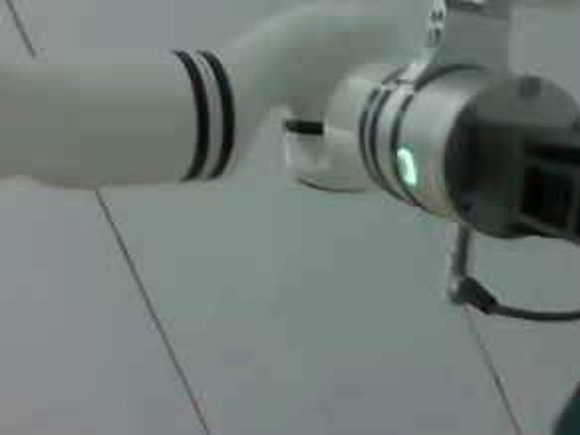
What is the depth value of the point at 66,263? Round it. 1.6 meters.
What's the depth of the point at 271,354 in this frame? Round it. 1.6 meters.
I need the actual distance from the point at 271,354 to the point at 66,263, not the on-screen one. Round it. 0.3 meters.
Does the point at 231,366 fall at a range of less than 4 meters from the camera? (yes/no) Yes.
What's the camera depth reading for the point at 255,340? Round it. 1.6 meters.
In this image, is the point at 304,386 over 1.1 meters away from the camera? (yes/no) Yes.
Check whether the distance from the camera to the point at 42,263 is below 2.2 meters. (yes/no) Yes.
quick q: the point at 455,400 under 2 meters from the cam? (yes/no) Yes.
